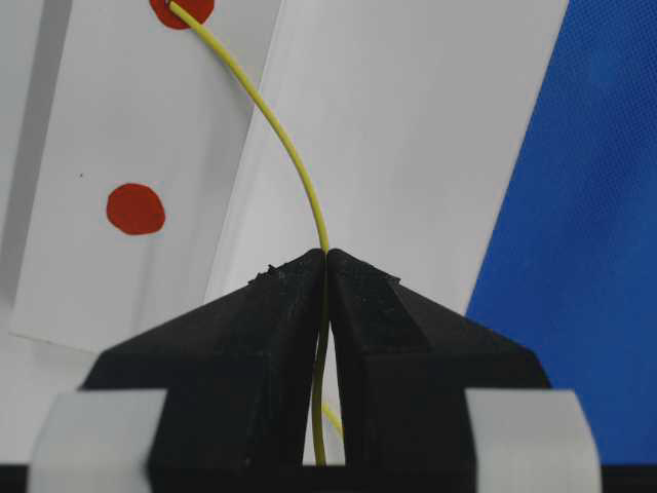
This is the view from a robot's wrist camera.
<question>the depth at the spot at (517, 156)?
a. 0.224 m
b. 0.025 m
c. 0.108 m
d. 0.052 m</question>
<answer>a. 0.224 m</answer>
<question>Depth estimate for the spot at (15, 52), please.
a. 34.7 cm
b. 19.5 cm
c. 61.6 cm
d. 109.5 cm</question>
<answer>b. 19.5 cm</answer>
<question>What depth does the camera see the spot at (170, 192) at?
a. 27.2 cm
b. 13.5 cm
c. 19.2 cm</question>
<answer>c. 19.2 cm</answer>
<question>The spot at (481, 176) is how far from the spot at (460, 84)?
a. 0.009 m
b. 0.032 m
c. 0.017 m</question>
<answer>b. 0.032 m</answer>
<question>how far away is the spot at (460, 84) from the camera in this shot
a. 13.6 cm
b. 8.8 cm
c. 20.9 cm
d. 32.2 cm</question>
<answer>c. 20.9 cm</answer>
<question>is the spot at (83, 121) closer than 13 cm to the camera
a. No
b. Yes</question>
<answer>a. No</answer>
